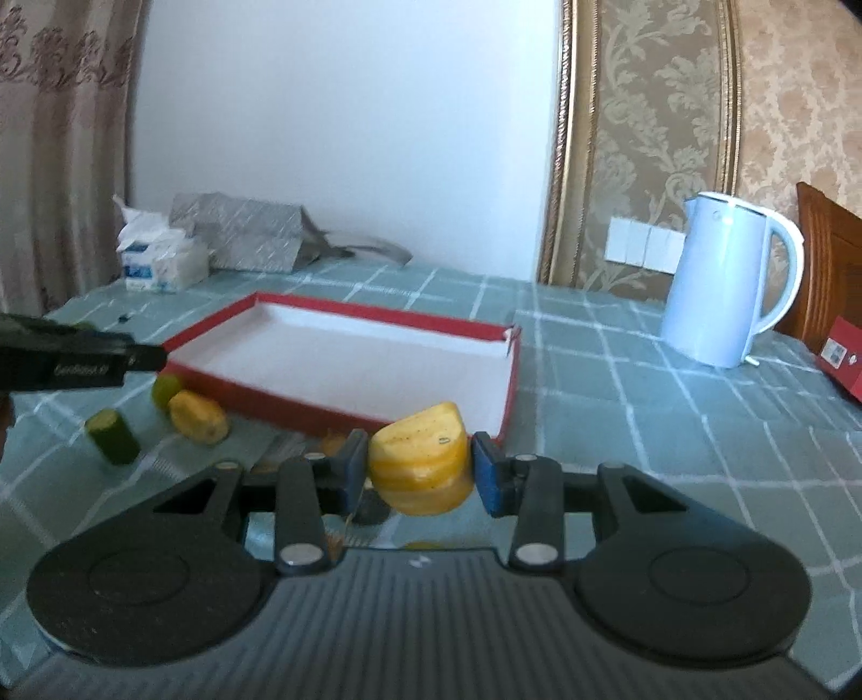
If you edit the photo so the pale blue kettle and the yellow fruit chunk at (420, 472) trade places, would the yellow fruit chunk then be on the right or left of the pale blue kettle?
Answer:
right
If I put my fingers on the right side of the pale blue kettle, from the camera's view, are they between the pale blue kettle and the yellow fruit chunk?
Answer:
no
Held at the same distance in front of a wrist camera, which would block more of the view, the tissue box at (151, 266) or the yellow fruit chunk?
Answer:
the tissue box
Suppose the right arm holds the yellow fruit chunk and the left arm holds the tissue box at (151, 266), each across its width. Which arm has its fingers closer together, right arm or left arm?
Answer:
right arm
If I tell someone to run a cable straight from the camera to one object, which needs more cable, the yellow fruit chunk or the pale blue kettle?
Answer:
the pale blue kettle
